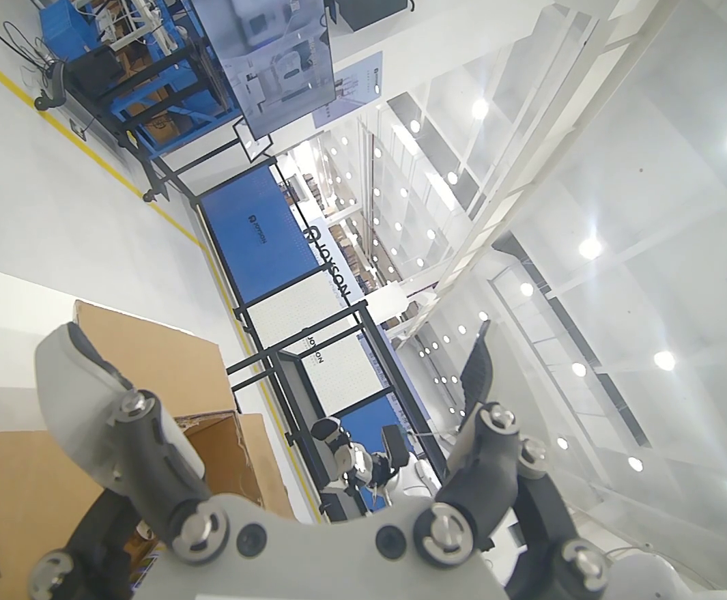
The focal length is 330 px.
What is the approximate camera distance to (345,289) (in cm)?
350.6

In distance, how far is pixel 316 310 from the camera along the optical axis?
3331 millimetres

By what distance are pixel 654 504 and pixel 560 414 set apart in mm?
2023

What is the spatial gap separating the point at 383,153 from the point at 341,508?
5.438 meters

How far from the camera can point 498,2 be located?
3.467 meters

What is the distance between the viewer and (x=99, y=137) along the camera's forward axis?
2132mm

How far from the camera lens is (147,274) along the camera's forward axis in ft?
6.481

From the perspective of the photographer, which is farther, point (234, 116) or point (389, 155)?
point (389, 155)

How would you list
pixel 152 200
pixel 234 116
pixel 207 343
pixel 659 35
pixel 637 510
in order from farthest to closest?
pixel 637 510 → pixel 659 35 → pixel 234 116 → pixel 152 200 → pixel 207 343

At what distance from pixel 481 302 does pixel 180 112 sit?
5.335 meters

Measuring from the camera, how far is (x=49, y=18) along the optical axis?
200.6 cm

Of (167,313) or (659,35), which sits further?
(659,35)

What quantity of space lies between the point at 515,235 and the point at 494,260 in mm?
508

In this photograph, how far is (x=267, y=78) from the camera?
2348mm

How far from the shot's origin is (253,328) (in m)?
3.292

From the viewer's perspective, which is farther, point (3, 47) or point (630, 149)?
point (630, 149)

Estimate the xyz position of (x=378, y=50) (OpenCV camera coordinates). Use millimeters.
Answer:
(156, -2502, 3302)

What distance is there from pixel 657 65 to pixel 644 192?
155.5 centimetres

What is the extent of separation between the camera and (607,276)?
493.9 cm

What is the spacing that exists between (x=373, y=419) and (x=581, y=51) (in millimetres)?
5201

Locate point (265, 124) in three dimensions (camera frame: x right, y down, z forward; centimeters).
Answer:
(-82.4, -149.3, 270.9)

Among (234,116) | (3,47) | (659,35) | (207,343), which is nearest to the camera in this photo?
(207,343)

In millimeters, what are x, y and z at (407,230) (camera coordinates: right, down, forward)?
(769, -1238, 5995)
